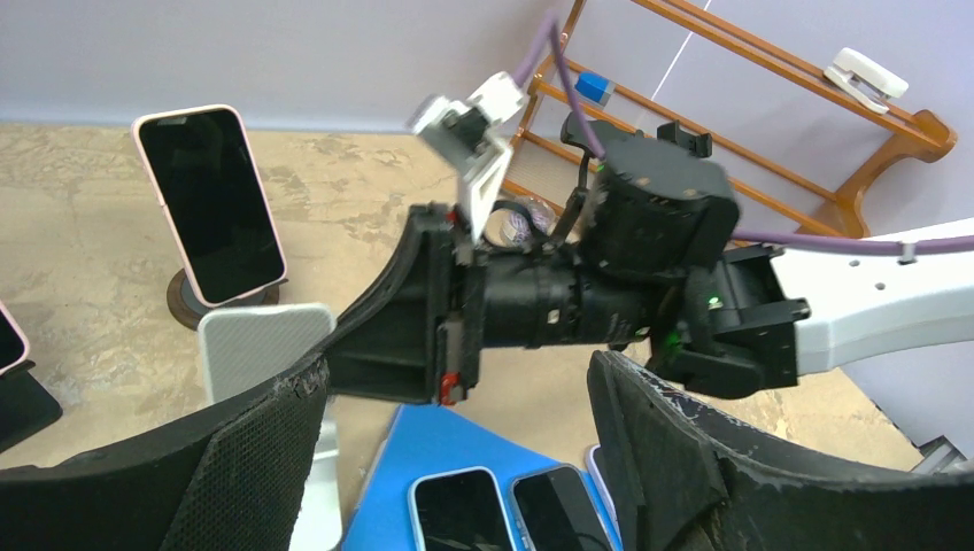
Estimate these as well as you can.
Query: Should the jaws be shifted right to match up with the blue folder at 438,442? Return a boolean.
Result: false
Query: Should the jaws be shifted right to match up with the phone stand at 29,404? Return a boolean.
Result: false
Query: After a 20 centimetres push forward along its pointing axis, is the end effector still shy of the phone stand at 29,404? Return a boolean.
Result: false
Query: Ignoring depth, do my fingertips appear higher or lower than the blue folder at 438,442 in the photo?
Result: higher
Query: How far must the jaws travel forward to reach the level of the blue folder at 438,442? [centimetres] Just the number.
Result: 10.2
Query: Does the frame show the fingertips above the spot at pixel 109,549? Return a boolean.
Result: true
